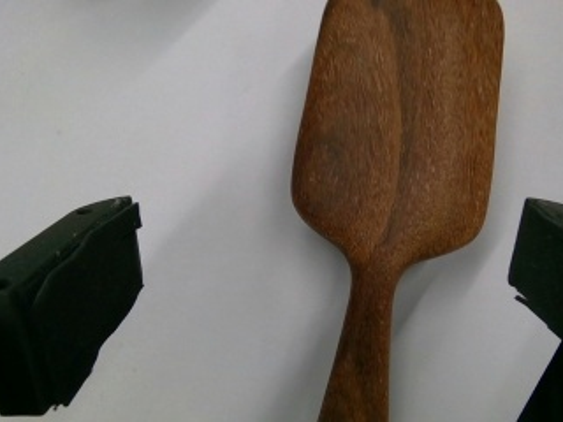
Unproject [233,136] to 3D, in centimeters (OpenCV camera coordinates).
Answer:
(-2.6, -4.1, 21.2)

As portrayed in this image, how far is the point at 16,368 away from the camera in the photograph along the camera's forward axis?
6.2 cm

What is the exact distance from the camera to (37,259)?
67mm

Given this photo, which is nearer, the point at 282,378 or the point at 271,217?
the point at 282,378

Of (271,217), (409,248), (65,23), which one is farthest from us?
(65,23)

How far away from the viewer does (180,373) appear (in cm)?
17.4

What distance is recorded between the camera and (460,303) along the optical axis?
0.560 ft

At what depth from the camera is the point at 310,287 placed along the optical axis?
18.0 cm

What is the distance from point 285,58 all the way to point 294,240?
11.1 centimetres

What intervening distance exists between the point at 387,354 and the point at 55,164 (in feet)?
0.653

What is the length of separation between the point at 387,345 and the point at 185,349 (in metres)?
0.091

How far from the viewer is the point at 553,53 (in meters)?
0.208

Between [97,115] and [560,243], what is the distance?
231 mm

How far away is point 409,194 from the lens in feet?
0.489

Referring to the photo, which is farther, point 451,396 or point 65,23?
point 65,23

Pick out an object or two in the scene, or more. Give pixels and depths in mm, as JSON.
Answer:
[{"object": "handle", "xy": [363, 343], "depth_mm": 144}]

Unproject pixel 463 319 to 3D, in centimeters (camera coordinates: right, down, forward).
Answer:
(8.2, 4.9, 16.8)

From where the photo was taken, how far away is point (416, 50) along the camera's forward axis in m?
0.160
